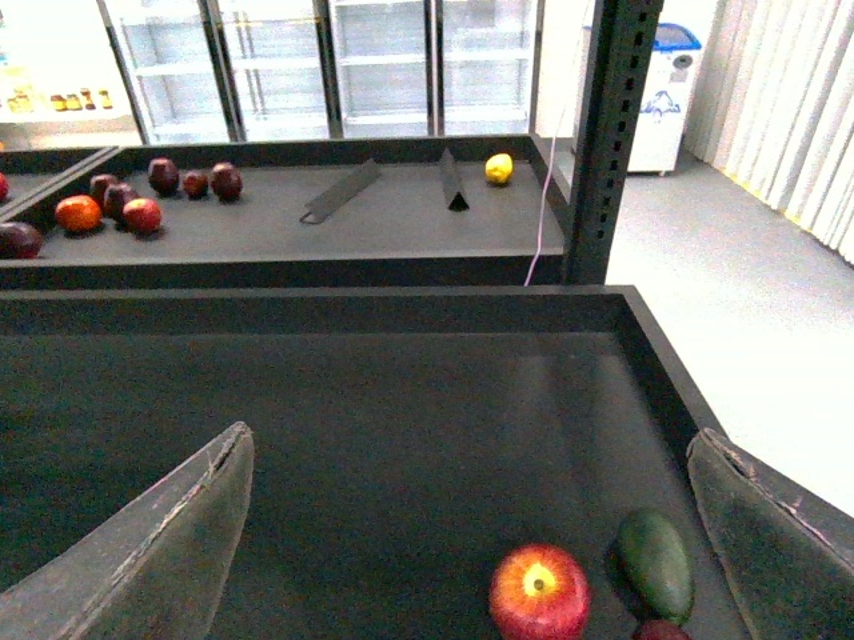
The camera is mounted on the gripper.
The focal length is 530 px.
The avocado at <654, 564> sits 44 centimeters from the gripper's fingertips.
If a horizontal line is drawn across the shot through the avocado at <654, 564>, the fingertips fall above it.
